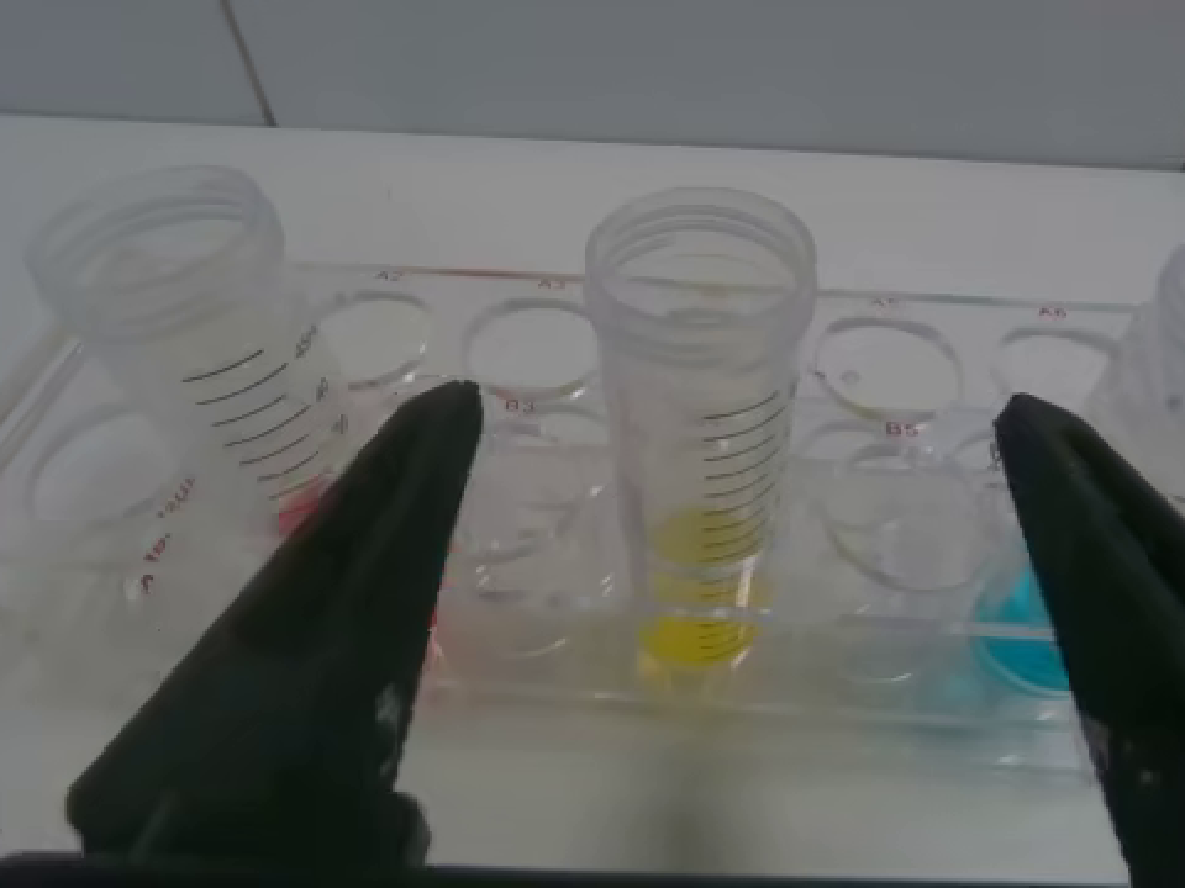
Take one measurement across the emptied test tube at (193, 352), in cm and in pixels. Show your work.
Actual size ~ 2.8 cm
Edges: (131, 404), (285, 276)
Size in the image = sqrt((285 - 131)**2 + (404 - 276)**2) = 200 px
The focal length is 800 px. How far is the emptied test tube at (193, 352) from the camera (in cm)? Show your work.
Depth = focal length * actual size / size in the image = 800 * 2.8 / 200 = 11.2 cm
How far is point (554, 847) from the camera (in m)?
0.172
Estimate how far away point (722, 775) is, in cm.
18.1
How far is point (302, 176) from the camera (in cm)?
33.6
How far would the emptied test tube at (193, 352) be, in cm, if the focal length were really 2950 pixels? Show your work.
Depth = focal length * actual size / size in the image = 2950 * 2.8 / 200 = 41.3 cm
